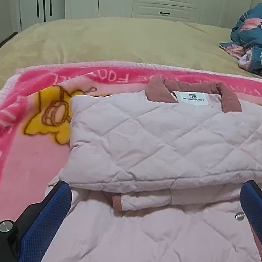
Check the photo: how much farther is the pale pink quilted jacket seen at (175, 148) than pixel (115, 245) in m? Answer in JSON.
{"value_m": 0.063}
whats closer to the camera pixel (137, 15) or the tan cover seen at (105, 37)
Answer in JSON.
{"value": "tan cover seen at (105, 37)"}
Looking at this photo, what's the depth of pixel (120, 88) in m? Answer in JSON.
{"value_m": 0.536}
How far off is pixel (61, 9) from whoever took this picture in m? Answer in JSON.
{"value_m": 2.515}
